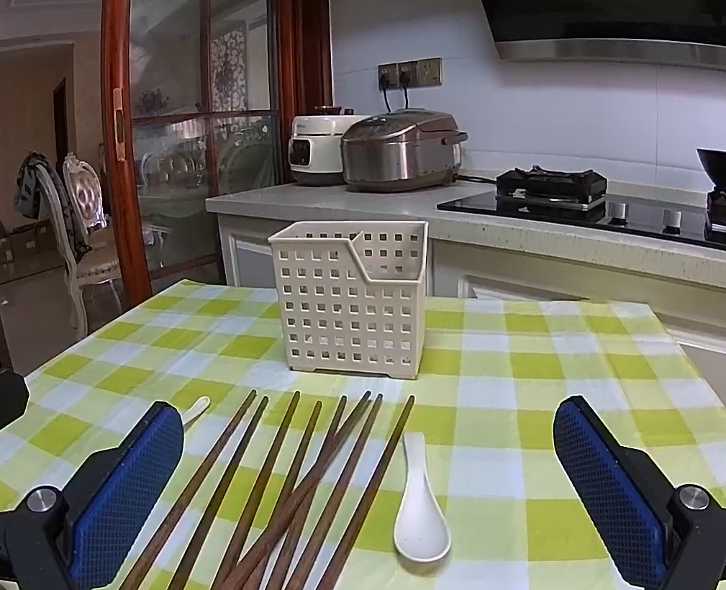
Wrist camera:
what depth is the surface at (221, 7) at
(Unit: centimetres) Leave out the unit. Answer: 128.5
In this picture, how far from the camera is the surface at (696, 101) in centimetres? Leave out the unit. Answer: 81.3
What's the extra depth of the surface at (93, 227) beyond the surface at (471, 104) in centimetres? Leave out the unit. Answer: 165.3
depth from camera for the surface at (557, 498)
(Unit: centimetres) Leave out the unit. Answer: 27.4
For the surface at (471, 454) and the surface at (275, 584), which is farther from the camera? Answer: surface at (471, 454)
